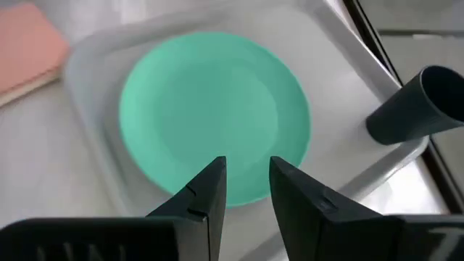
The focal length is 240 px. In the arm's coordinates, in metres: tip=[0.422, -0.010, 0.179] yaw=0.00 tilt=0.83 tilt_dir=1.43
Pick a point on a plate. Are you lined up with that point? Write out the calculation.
Plate: pixel (214, 117)
Where the gripper would land if lowered vertically: (216, 214)
Gap right in the image ≈ -0.008 m
Gap up in the image ≈ 0.120 m
Image right, in the arm's axes = (cos(yaw), sin(yaw)) = (cos(0.00), sin(0.00)) = (1.000, 0.000)
Image up, in the arm's axes = (-sin(yaw), cos(yaw)) = (0.000, 1.000)
Move = gap right * image right + gap up * image up = -0.008 * (1.000, 0.000) + 0.120 * (0.000, 1.000) = (-0.008, 0.120) m
Goal = tip + move = (0.422, -0.010) + (-0.008, 0.120) = (0.414, 0.110) m
Length of the move = sqrt((-0.008)^2 + 0.120^2) = 0.120 m
Lined up (within 0.02 m)? 0.120 >= 0.02, so no
